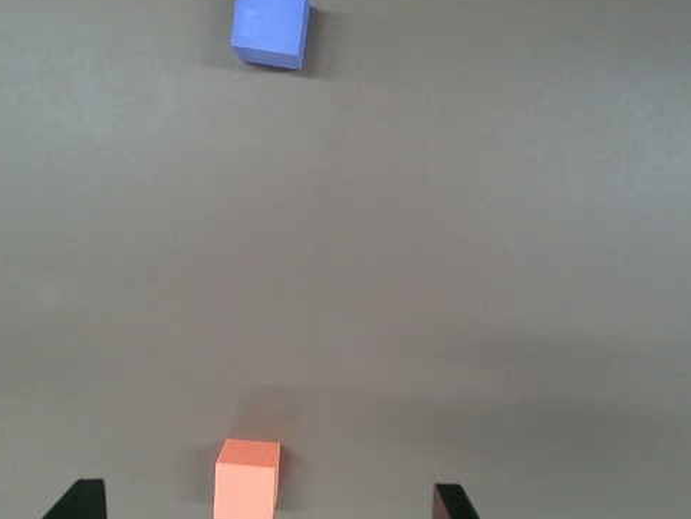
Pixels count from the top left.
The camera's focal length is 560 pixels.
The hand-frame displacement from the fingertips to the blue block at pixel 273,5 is 18mm left, 269mm up and 349mm forward.
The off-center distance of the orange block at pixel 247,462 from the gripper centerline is 50mm left.
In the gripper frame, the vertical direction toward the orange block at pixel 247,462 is down.
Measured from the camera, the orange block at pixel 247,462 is 570mm away.
